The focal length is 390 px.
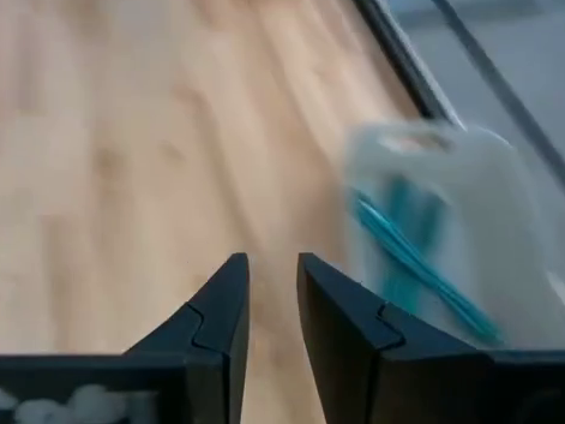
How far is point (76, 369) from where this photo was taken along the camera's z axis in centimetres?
3.3

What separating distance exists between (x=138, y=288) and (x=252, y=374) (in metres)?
0.120

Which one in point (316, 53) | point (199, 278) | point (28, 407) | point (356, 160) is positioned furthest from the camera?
point (316, 53)

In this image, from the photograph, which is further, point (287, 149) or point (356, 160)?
point (287, 149)

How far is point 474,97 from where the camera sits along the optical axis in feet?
6.123

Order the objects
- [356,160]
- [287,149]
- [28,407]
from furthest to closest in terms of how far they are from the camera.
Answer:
1. [287,149]
2. [356,160]
3. [28,407]

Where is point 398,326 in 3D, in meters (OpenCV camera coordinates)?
(0.019, 0.019, 0.068)

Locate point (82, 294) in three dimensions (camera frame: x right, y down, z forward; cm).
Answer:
(-17.1, 7.1, 31.8)

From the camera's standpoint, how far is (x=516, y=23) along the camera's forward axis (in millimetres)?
2102

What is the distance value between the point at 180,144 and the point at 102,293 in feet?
0.545

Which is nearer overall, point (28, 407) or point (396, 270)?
point (28, 407)

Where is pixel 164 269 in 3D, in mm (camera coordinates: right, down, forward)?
(-105, 51, 340)

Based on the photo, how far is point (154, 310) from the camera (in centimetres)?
32.4

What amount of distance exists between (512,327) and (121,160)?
0.376 m

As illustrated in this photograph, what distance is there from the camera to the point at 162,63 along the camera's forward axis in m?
0.439

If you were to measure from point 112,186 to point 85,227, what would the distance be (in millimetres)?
47

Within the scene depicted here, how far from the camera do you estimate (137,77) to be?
425 millimetres

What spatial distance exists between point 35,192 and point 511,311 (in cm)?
43.0

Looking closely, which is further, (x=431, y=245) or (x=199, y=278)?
(x=431, y=245)

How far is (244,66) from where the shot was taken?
0.455 m

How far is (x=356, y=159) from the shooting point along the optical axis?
376 millimetres

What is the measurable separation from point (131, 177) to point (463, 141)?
0.315 m

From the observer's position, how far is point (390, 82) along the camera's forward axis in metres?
0.480
